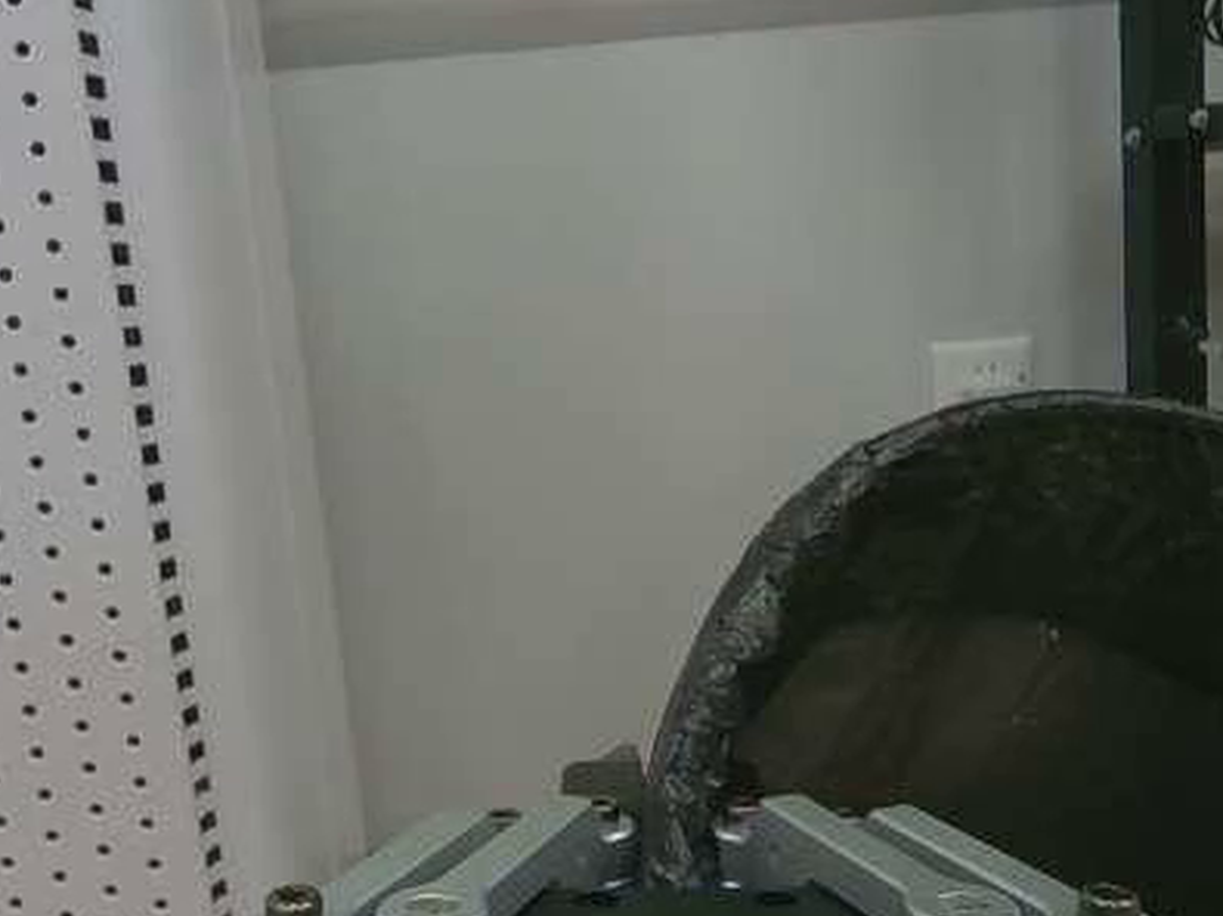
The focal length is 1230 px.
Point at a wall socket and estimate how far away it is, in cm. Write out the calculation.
Pixel: (973, 369)
Edge pixels: (934, 375), (1032, 367)
Apparent span = √((1032 - 934)² + (375 - 367)²) = 98 px
Physical span ≈ 8.0 cm
Distance from the camera = focal length · physical span / apparent span = 1230 · 8.0 / 98 = 100.4 cm
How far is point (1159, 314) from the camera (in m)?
0.851
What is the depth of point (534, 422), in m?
0.942
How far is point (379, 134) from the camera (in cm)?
89.1
